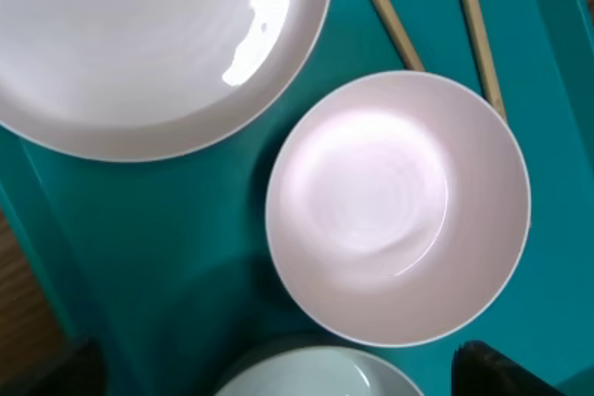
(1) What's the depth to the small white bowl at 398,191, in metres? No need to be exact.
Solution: 0.25 m.
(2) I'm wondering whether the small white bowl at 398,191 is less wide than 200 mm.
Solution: Yes.
